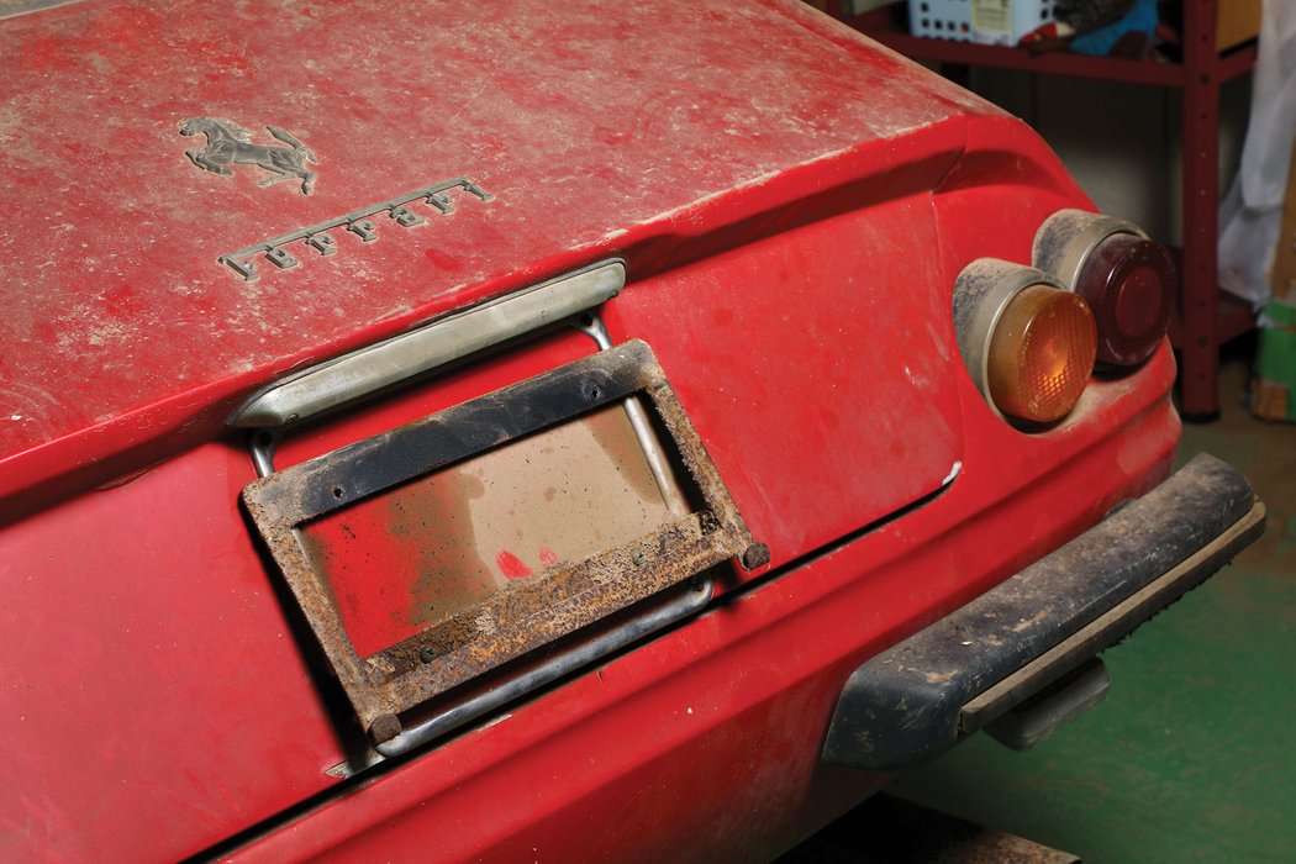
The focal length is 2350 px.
**I need the length of the license plate holder at column 519, row 598. No need to be exact.**
32 cm

**How long is the chrome trim strip at column 426, row 346 please? No need to be exact.**
31 cm

**Of the two, the license plate holder at column 519, row 598 and the amber turn signal lens at column 1041, row 354, which one is farther back?**
The amber turn signal lens

**Looking at the picture, what's the actual width of the amber turn signal lens at column 1041, row 354? No need to be exact.**
9 cm

